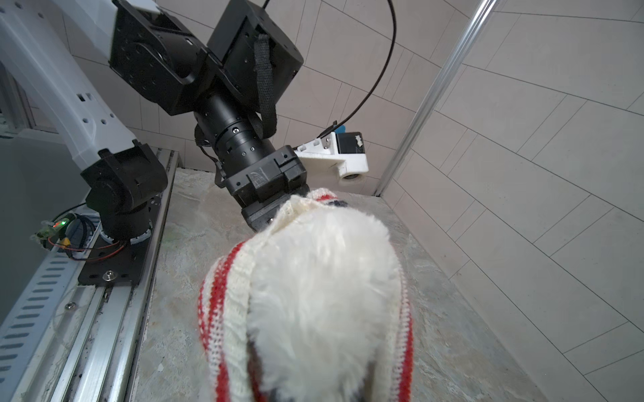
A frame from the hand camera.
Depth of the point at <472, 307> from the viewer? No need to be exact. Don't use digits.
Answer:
Sixty centimetres.
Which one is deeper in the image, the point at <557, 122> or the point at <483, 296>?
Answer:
The point at <483, 296>.
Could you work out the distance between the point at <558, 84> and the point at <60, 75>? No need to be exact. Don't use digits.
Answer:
Eighty-seven centimetres.
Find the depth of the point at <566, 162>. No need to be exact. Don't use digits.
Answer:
Forty-eight centimetres.
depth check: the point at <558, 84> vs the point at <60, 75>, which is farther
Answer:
The point at <558, 84>.
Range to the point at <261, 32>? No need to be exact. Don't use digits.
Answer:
Eighteen centimetres.
